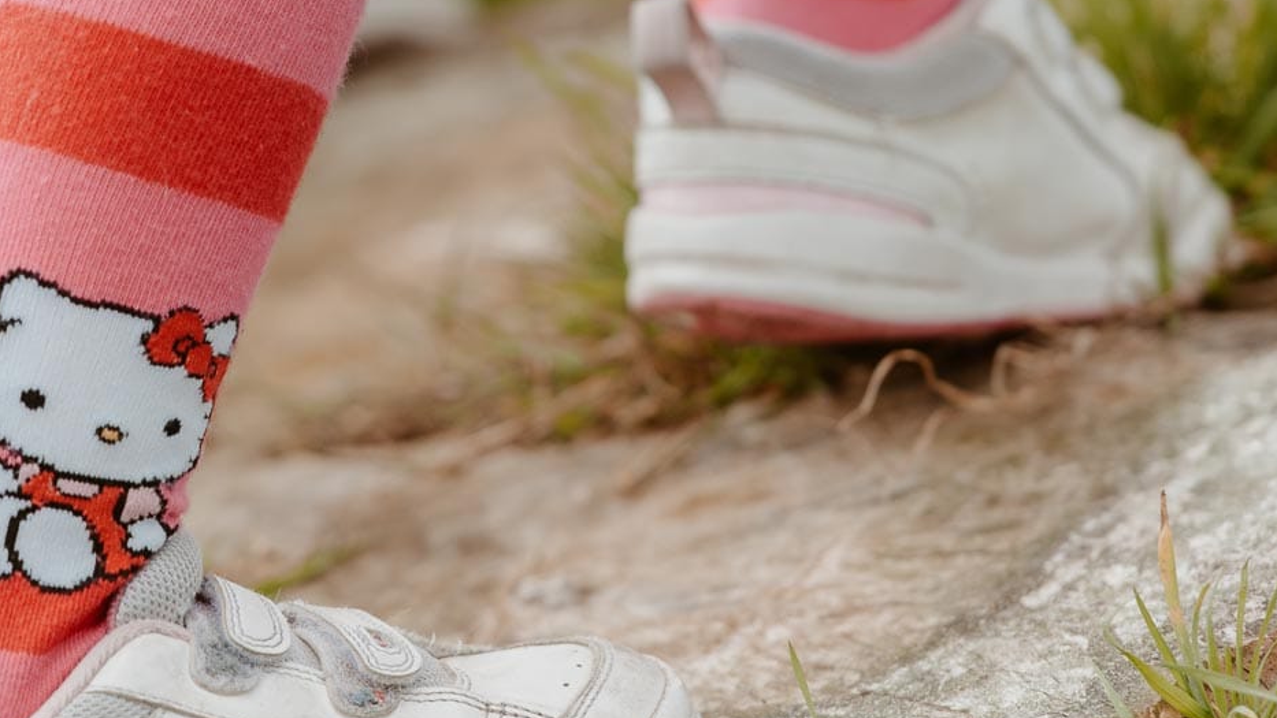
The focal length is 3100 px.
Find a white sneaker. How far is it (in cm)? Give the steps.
Pixel: (905, 179)
Endpoints: (637, 163), (1225, 203)
Apparent size = sqrt((1225 - 637)^2 + (203 - 163)^2) = 589 px
True size ≈ 13.0 cm
Depth = focal length * true size / apparent size = 3100 * 13.0 / 589 = 68.4 cm
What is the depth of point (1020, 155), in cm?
69.8
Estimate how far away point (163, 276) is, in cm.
53.1
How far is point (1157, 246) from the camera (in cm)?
71.8
